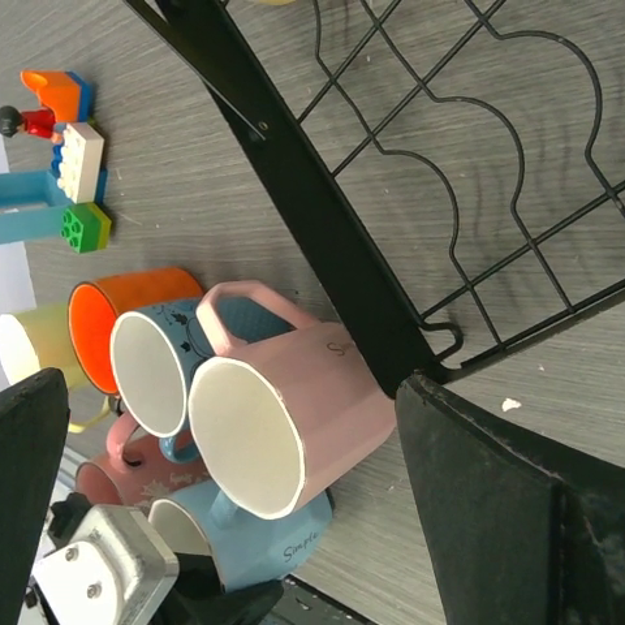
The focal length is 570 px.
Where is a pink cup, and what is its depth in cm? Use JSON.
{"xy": [288, 404], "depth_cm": 25.1}
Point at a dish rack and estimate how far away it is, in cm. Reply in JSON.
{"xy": [396, 326], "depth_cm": 27.7}
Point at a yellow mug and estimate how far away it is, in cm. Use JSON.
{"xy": [31, 331], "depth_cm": 45.8}
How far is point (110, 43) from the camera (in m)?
0.463
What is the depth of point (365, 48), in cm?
28.2
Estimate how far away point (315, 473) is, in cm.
25.5
